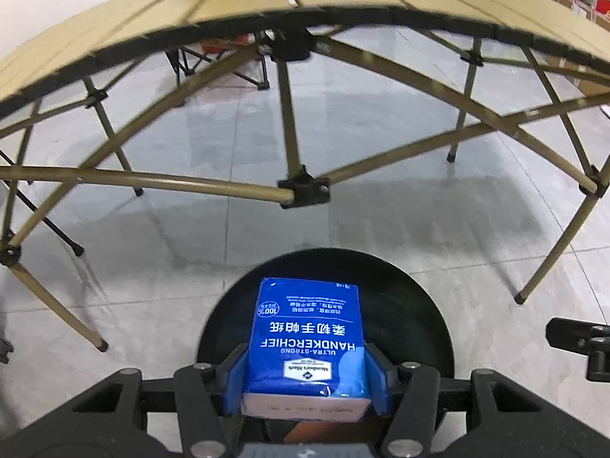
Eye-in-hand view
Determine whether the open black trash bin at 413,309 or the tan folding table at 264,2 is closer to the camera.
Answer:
The closer one is the tan folding table.
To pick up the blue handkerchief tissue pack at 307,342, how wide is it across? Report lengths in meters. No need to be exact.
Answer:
Maybe 0.05 meters.
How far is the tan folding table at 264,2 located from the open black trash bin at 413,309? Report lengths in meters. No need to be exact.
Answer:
Roughly 0.27 meters in a straight line.
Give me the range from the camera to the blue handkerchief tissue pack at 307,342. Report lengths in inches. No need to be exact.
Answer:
About 6 inches from the camera.
